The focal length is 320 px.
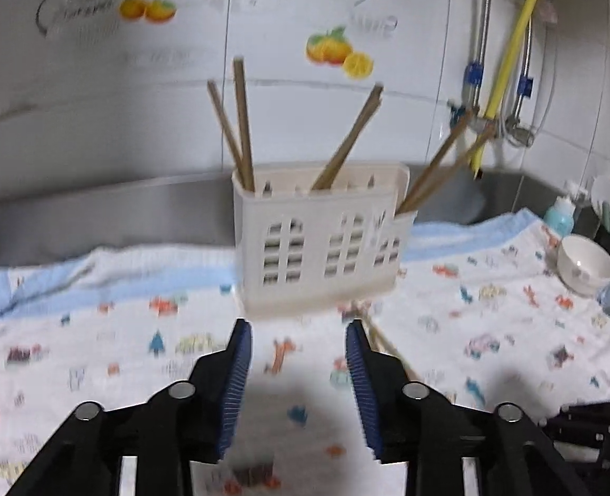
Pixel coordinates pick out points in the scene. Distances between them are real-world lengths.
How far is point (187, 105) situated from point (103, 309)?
0.829ft

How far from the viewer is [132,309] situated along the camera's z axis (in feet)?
1.039

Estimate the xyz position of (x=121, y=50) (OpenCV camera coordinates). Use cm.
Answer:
(-20.1, -21.8, 26.6)

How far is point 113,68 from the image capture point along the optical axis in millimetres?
273

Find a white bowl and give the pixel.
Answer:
(585,267)

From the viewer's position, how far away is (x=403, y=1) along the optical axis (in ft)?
1.130

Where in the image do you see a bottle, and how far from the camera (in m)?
(561, 217), 0.480 m

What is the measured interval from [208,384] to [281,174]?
10.22 inches

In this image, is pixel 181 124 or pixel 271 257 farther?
pixel 181 124

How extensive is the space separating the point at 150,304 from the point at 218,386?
0.943ft

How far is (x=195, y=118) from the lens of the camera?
0.345m

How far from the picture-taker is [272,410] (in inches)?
9.55

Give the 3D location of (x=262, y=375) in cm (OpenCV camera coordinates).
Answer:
(-3.8, 11.4, 27.2)

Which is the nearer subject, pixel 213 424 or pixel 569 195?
pixel 213 424

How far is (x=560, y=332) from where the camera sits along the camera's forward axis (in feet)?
1.094

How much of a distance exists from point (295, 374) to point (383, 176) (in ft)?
0.779

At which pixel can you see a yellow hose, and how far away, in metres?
(519, 38), 0.363 metres

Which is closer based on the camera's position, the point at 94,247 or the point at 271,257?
the point at 271,257

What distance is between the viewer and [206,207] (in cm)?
37.8

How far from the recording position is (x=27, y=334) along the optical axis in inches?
9.85

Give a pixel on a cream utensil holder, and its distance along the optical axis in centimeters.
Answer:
(322, 243), 30.3 centimeters
